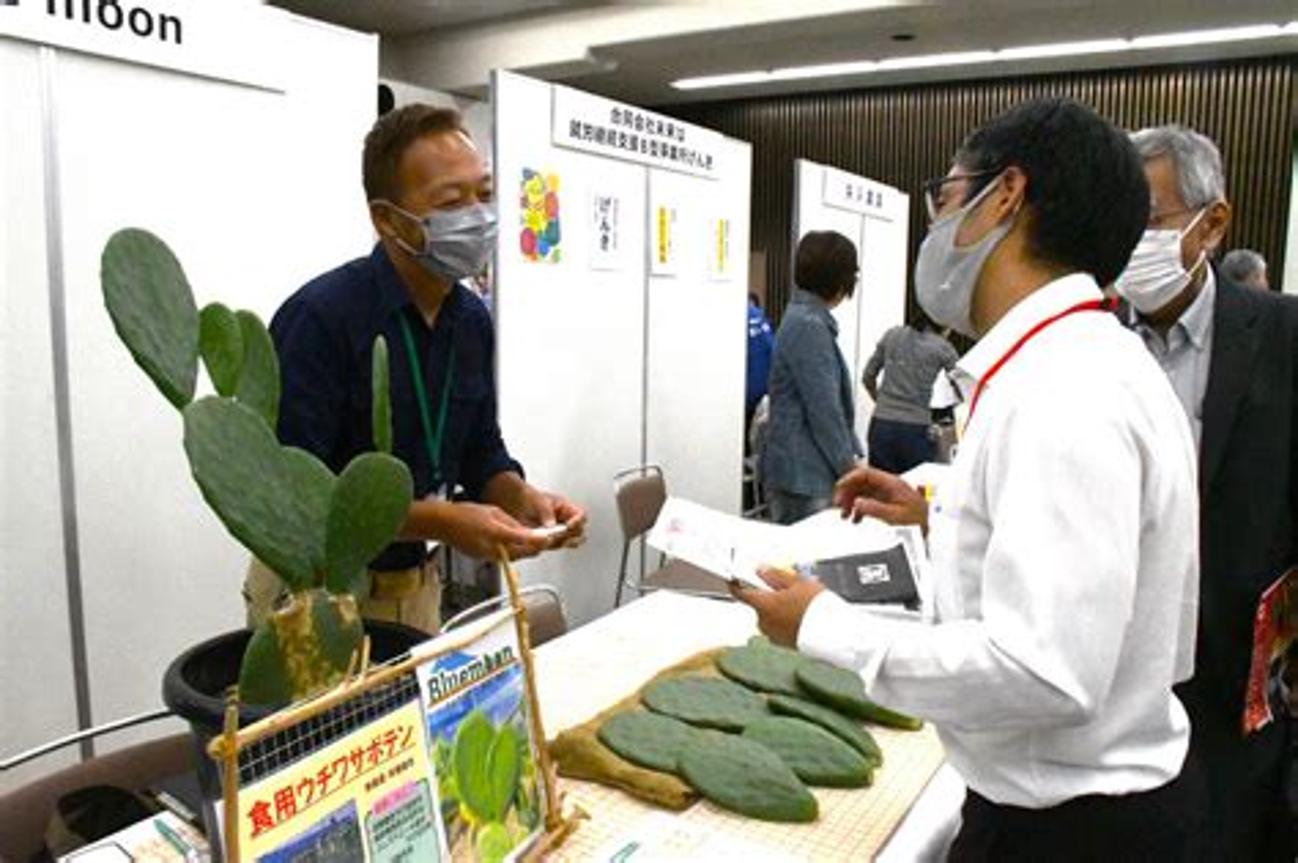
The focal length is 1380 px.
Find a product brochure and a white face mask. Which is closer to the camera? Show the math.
Product brochure: at (798, 549), depth ~ 216.2 cm
White face mask: at (954, 267), depth ~ 150.8 cm
Comparison: 150.8 < 216.2
Answer: white face mask
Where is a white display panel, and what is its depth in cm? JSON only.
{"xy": [570, 343], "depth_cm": 347.0}
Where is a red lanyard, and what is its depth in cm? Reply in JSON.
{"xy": [1025, 338], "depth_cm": 138.2}
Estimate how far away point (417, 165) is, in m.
1.919
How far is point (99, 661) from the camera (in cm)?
247.6
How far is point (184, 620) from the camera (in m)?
2.628
